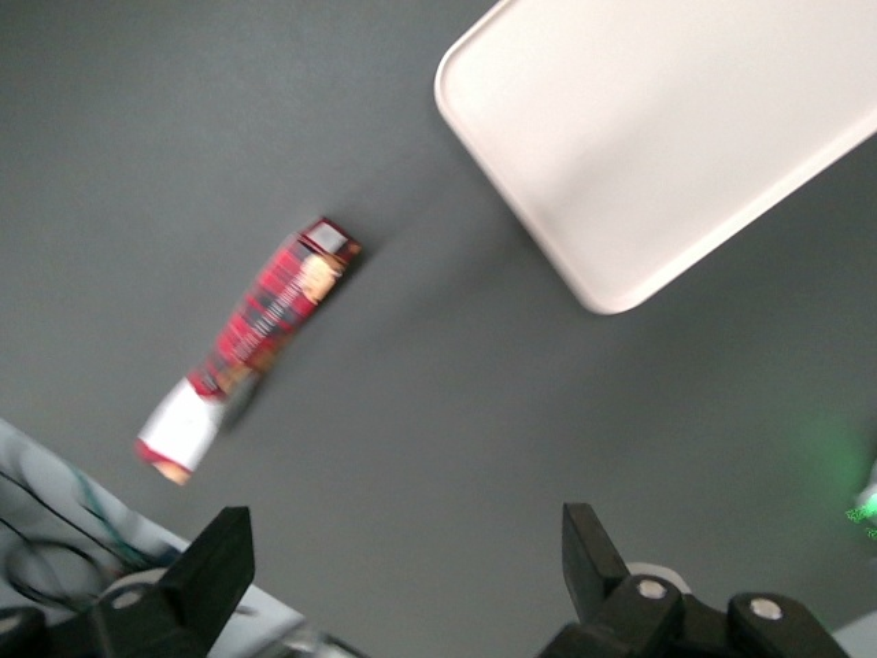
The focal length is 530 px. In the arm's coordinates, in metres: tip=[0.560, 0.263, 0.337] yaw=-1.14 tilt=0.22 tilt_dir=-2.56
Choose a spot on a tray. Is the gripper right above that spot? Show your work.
Tray: at (658, 130)
Going straight down, the gripper lands at: (412, 257)
Gap right in the picture ~ 0.204 m
Gap up in the picture ~ 0.101 m
Picture right, in the arm's axes = (cos(yaw), sin(yaw)) = (cos(-1.14), sin(-1.14)) = (0.418, -0.909)
Picture up, in the arm's axes = (-sin(yaw), cos(yaw)) = (0.909, 0.418)
Move = gap right * picture right + gap up * picture up = 0.204 * (0.418, -0.909) + 0.101 * (0.909, 0.418) = (0.177, -0.143) m
New position = tip + move = (0.560, 0.263) + (0.177, -0.143) = (0.737, 0.120) m
Length of the move = sqrt(0.177**2 + (-0.143)**2) = 0.228 m
Lined up (within 0.02 m)? 0.228 >= 0.02, so no
